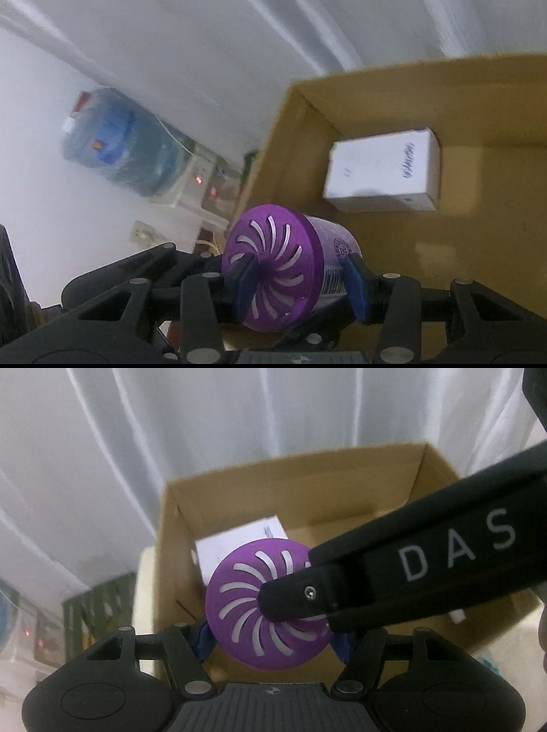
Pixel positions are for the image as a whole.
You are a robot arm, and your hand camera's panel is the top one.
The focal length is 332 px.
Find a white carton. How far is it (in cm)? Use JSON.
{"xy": [384, 176], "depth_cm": 27.6}
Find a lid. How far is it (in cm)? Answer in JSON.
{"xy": [284, 265], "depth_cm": 13.3}
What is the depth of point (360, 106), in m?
0.28
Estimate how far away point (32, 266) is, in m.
0.82
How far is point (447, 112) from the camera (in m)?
0.24
